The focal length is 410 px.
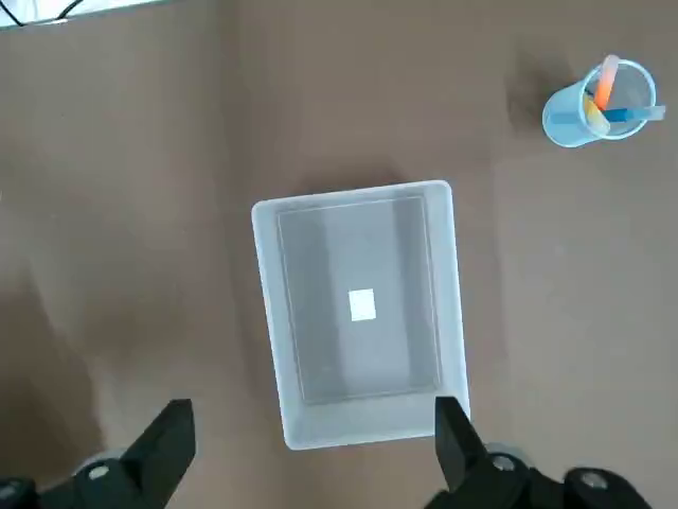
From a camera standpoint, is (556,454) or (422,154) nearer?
(422,154)

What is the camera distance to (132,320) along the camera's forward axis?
2.002 feet

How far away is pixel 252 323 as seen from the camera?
0.609 metres

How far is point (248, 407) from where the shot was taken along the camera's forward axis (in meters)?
0.625

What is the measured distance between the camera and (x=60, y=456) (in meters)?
0.638

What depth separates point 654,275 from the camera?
592 mm

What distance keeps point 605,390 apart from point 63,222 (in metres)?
0.843

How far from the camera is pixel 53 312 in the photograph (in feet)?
2.002

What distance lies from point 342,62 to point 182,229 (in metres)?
0.327

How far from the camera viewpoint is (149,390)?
623 millimetres

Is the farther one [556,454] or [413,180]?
[556,454]

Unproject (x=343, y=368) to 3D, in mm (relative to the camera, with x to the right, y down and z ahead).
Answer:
(5, 168, 615)

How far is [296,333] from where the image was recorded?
609mm

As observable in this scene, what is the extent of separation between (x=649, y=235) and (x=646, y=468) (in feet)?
1.175

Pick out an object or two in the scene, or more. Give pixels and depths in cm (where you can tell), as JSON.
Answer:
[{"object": "clear box", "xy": [359, 366]}, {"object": "small white label", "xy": [361, 305], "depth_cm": 60.3}, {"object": "round light-blue cup", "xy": [572, 116], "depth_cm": 50.1}]

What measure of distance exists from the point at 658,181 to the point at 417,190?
353 mm

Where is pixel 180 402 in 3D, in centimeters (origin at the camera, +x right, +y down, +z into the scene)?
(-5.7, 5.2, 14.5)
